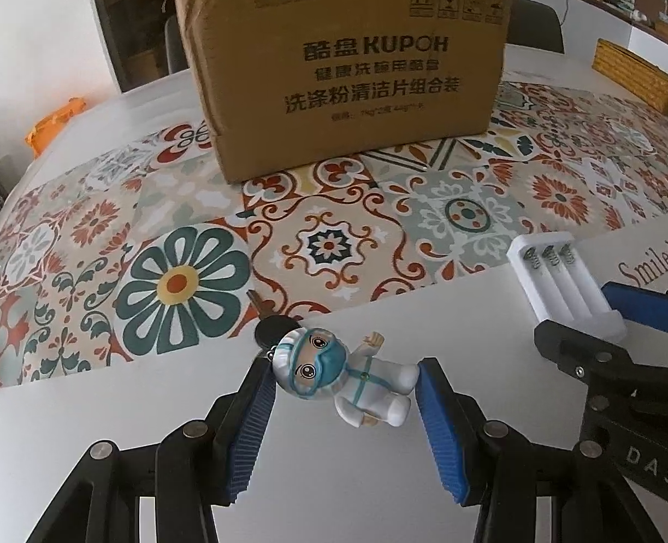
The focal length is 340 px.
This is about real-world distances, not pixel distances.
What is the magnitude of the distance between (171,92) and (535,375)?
55.9 cm

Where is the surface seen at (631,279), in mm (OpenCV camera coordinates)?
(199, 4, 159)

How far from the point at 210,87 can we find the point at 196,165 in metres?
0.10

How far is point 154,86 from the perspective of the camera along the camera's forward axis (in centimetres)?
47.1

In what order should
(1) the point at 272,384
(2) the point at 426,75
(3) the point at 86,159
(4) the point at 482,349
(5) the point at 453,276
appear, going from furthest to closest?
(3) the point at 86,159
(2) the point at 426,75
(5) the point at 453,276
(4) the point at 482,349
(1) the point at 272,384

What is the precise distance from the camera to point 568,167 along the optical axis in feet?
0.78

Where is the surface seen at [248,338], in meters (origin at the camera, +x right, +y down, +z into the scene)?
(-0.041, 0.032, 0.156)

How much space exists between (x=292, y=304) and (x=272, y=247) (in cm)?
4.3

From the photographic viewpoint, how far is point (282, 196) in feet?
0.72

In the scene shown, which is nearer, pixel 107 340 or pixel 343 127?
pixel 107 340

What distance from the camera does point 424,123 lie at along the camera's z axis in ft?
0.79

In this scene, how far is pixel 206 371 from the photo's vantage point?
146 millimetres

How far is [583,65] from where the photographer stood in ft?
1.81

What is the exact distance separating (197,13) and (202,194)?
133mm

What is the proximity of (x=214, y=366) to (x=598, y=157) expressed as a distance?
0.38m

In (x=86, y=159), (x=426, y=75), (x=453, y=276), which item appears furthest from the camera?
(x=86, y=159)

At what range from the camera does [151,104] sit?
0.40m

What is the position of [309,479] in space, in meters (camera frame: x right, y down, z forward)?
(-0.010, 0.082, 0.114)

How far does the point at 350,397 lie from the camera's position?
0.11 metres

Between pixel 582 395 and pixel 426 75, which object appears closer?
pixel 582 395

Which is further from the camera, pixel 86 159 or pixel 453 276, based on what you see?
pixel 86 159

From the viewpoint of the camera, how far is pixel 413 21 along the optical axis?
0.17 m

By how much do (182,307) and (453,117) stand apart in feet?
0.80
